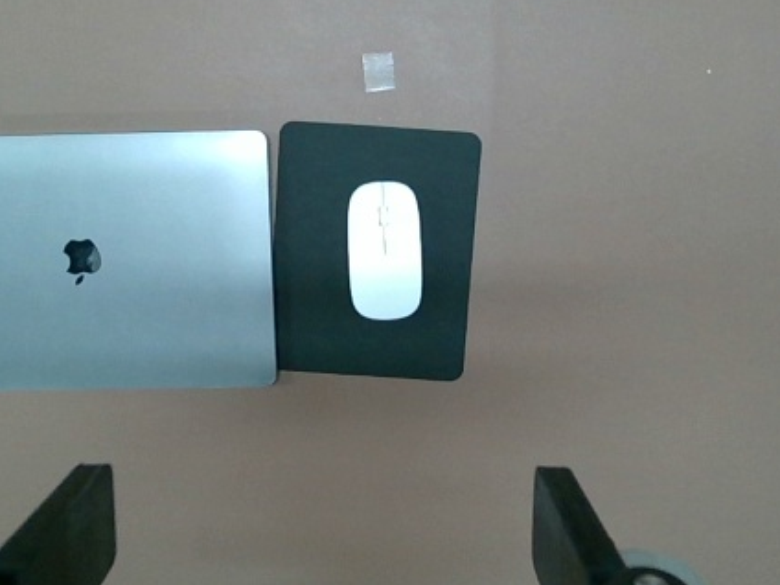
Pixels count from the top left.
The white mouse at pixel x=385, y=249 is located 42.3 cm from the end effector's fingertips.
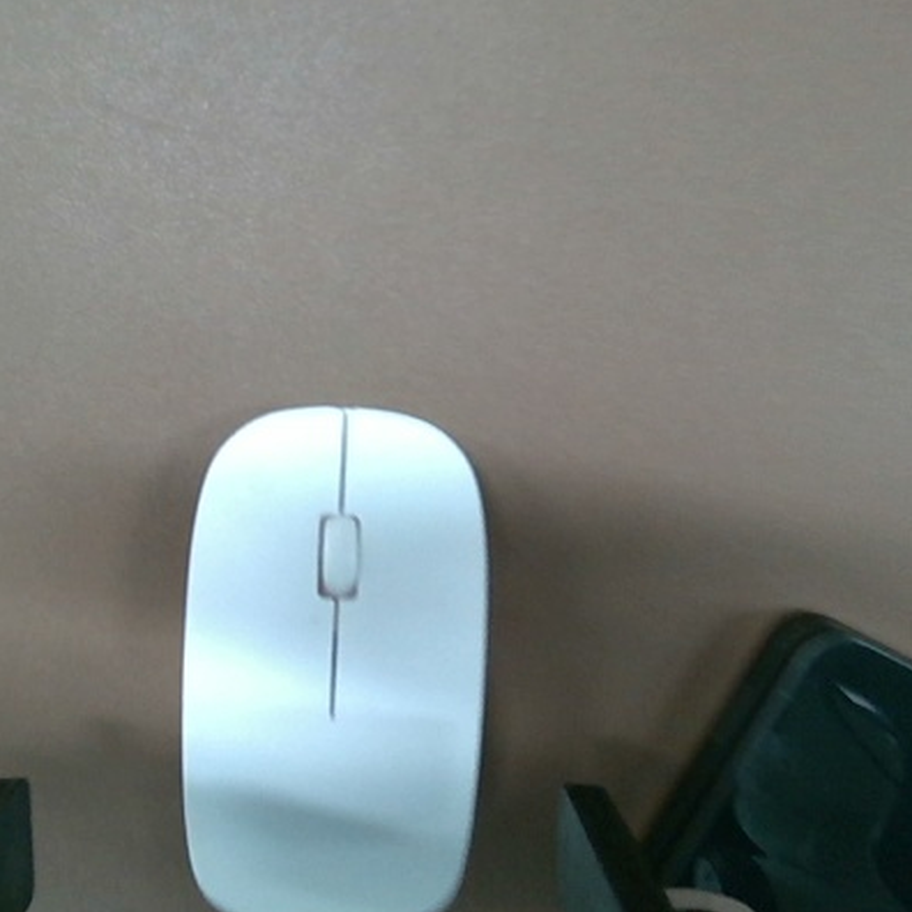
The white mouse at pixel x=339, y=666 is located 2.6 cm from the end effector's fingertips.
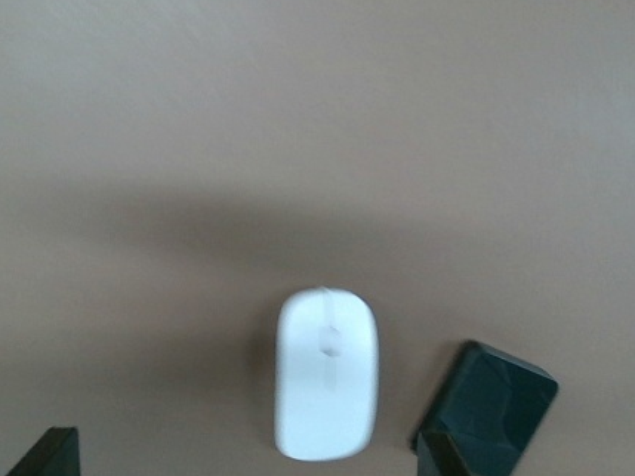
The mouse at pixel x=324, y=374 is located 19.0 cm from the end effector's fingertips.
